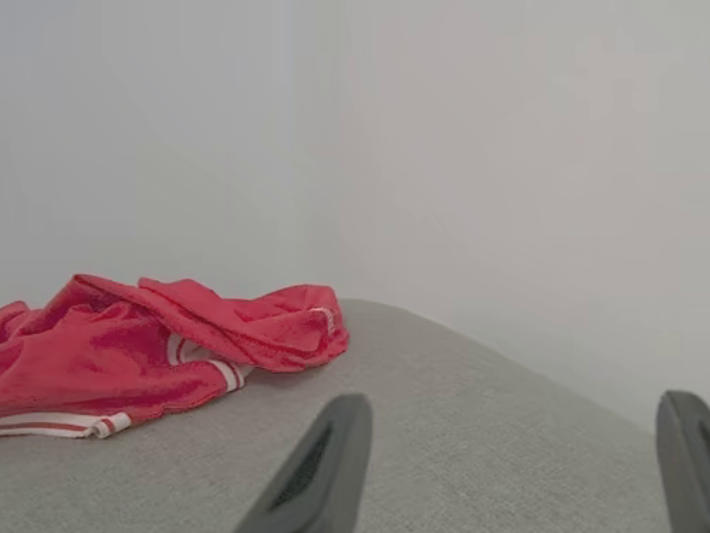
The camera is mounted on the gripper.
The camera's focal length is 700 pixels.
The camera depth at the spot at pixel (63, 479) is 40 centimeters.
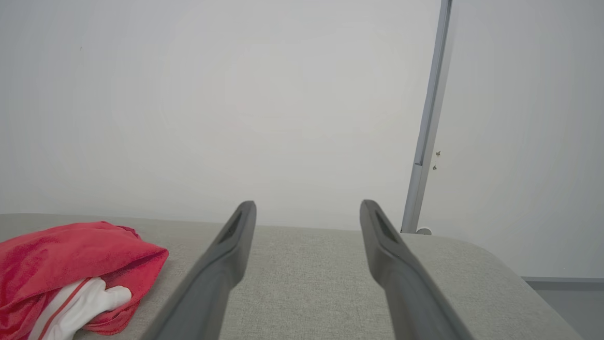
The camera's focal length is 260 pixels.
The camera depth at the garment near (39, 267) is 24 centimeters.
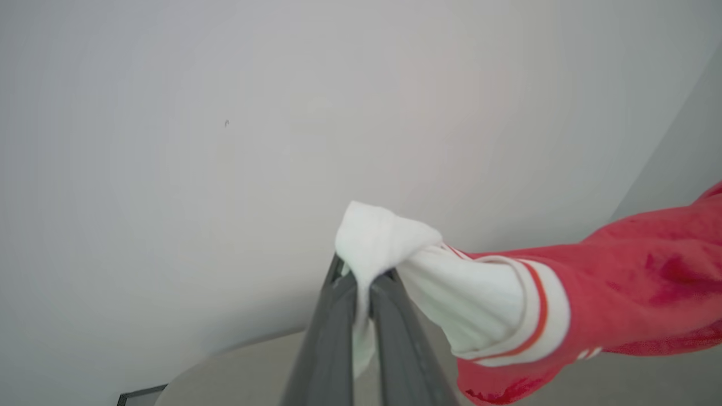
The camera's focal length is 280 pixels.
The camera depth at the white wall near (226, 140) is 35 centimeters.
